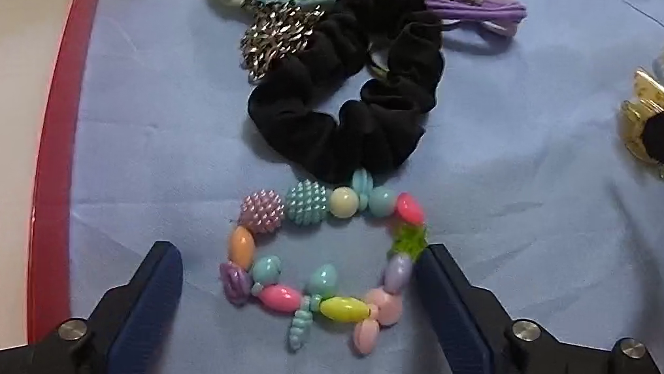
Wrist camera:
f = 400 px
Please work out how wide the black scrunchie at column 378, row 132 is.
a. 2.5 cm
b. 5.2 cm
b. 5.2 cm
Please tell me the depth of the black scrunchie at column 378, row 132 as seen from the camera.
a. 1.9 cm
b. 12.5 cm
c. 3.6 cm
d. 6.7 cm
b. 12.5 cm
